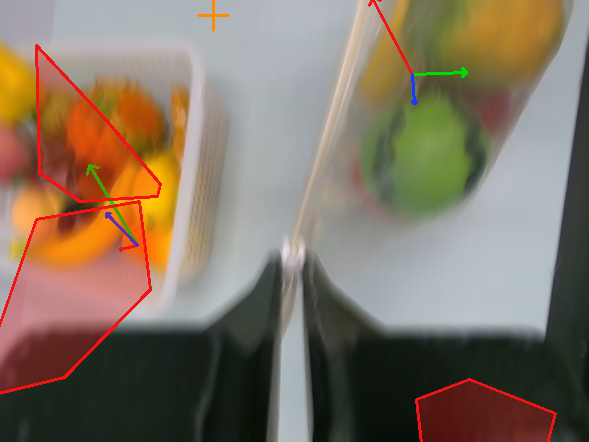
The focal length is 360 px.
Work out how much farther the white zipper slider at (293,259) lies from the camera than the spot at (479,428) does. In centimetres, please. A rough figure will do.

11 cm

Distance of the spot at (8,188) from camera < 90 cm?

Yes

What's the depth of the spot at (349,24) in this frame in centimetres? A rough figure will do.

38 cm

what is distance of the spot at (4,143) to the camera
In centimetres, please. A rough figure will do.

42 cm

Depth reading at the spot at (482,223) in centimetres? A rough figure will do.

33 cm

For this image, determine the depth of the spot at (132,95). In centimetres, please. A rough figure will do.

39 cm

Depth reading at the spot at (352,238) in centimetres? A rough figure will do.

34 cm

